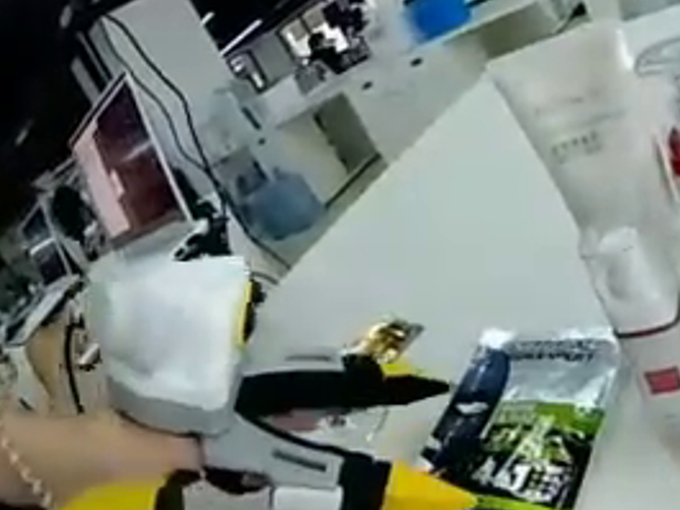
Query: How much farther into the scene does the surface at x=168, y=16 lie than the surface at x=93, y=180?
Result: 141.0 inches.
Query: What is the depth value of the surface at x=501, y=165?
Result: 25.3 inches.
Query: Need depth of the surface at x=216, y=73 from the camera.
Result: 179.9 inches.
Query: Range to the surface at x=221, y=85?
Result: 177.7 inches.
